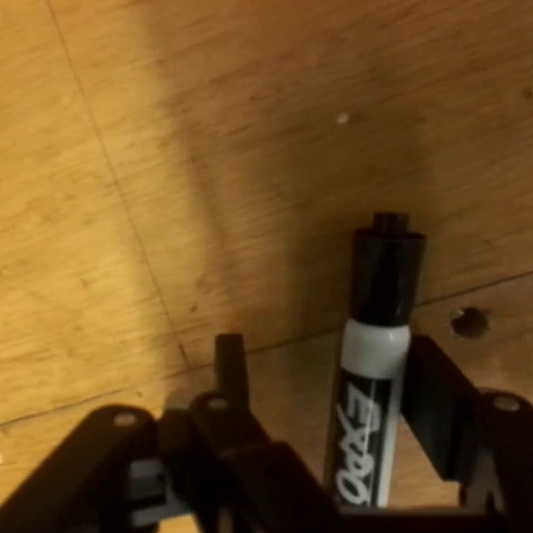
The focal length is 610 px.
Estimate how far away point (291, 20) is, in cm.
15.7
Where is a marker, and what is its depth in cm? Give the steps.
Pixel: (389, 246)
Edges: (339, 355), (404, 364)
Span in pixels = √((404 - 339)² + (364 - 355)²) = 66 px
Physical span ≈ 1.6 cm
Depth = focal length · physical span / span in pixels = 610 · 1.6 / 66 = 14.8 cm
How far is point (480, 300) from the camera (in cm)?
16.4
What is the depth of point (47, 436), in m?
0.201
